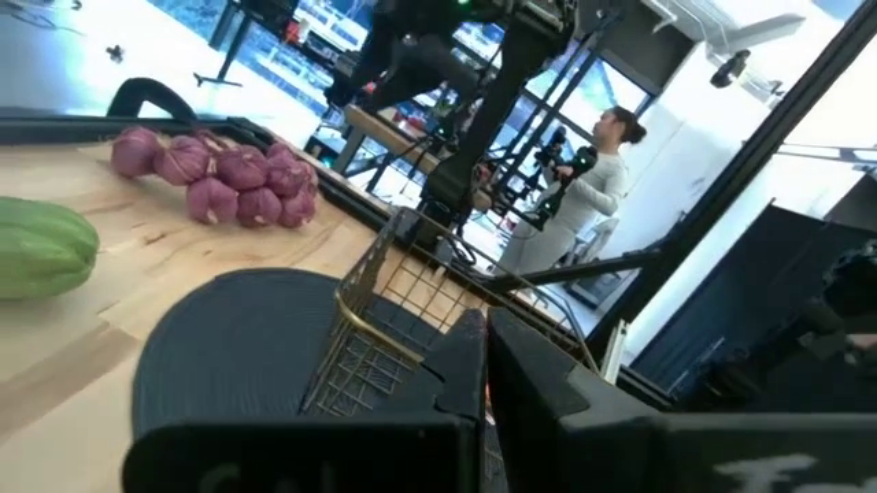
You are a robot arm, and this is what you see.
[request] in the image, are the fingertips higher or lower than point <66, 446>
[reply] higher
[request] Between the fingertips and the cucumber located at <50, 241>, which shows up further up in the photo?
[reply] the cucumber located at <50, 241>
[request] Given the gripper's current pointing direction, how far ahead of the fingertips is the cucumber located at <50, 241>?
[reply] roughly 14.2 centimeters
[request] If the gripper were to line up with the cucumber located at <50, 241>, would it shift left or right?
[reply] left
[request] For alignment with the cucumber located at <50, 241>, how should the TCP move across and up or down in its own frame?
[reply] left 23.7 centimeters, down 2.6 centimeters
